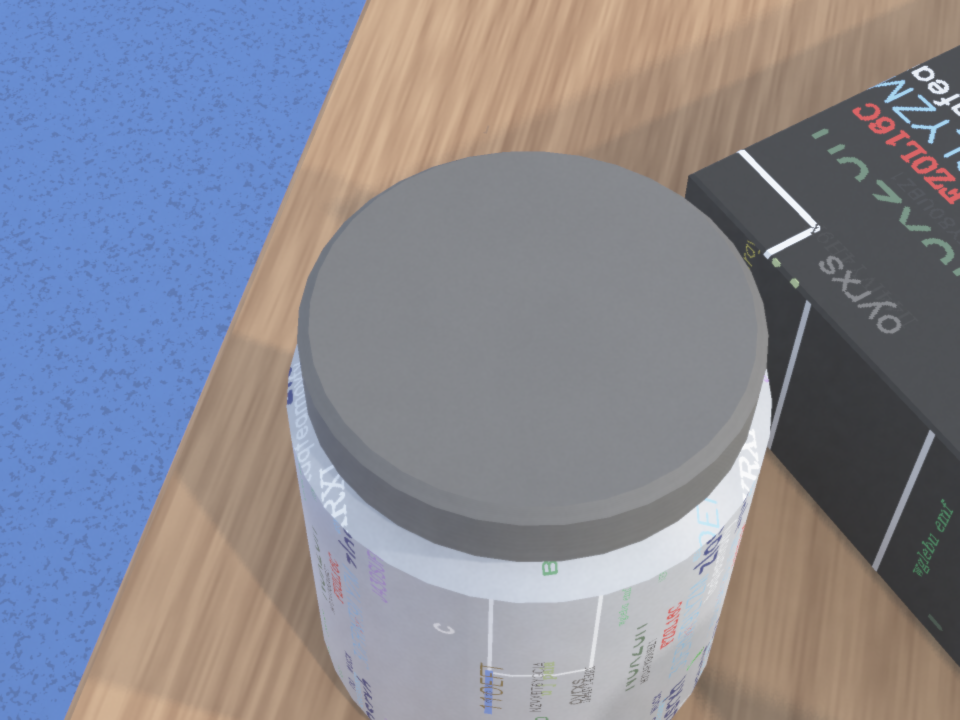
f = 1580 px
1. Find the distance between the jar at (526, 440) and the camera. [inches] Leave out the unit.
9.4
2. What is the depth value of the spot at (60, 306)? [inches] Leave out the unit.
54.7
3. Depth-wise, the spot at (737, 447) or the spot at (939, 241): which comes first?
spot at (737, 447)
